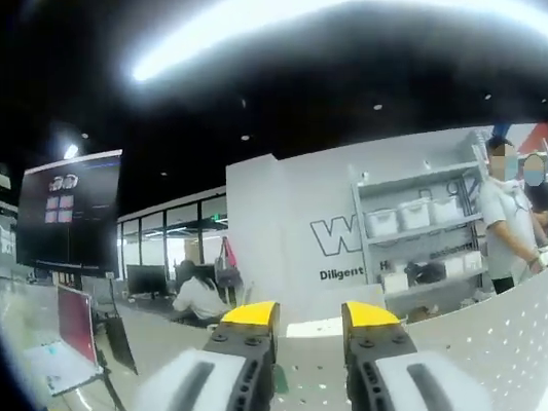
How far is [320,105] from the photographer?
7.109 feet

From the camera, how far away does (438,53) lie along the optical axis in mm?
1268

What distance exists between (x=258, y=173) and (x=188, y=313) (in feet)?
6.61

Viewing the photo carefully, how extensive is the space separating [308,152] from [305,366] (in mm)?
3031

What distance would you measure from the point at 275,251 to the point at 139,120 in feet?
7.61

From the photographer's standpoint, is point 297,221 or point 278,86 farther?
point 297,221

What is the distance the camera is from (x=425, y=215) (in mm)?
1667

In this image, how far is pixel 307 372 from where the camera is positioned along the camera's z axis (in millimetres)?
172

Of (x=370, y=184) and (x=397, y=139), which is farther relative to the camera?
(x=397, y=139)

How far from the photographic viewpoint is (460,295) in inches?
66.32

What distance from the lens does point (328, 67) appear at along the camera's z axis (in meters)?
1.67

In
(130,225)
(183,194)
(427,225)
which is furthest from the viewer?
(130,225)

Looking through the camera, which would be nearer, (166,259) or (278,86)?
(278,86)

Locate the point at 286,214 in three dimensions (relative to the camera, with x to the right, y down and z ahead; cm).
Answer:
(16.5, 11.7, 291.9)

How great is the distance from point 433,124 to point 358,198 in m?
1.79

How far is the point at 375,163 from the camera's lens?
2600 millimetres

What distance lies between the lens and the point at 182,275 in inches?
82.50

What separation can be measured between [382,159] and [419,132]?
2.559 ft

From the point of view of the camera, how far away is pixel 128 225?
17.028ft

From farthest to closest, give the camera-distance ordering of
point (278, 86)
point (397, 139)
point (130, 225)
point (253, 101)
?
point (130, 225) → point (397, 139) → point (253, 101) → point (278, 86)

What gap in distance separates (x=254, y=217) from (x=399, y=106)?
7.606 ft

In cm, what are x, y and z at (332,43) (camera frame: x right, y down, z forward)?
(43.6, -137.2, 141.5)

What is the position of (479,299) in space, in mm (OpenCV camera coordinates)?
(2200, 1090, 1410)
